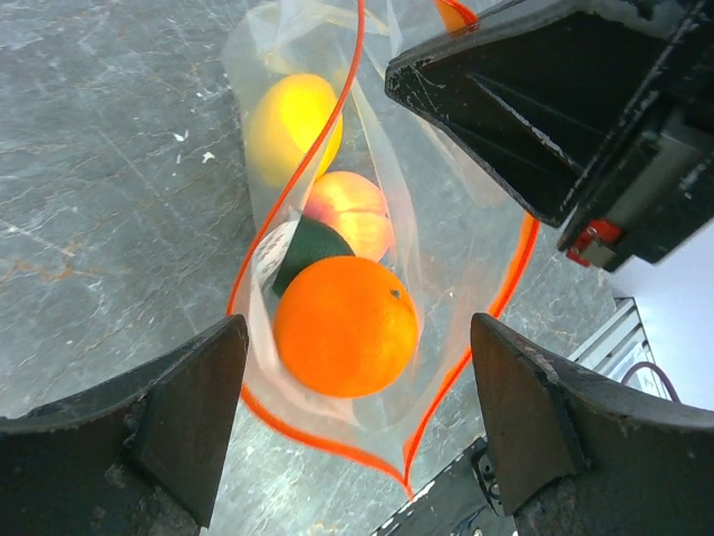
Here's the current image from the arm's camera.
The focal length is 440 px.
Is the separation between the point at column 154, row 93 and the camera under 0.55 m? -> Yes.
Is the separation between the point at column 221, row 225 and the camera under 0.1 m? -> No.
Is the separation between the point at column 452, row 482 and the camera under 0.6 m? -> Yes.
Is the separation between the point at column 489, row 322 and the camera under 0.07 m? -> No.
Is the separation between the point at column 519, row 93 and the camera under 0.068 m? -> No.
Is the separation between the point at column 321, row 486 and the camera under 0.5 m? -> Yes.
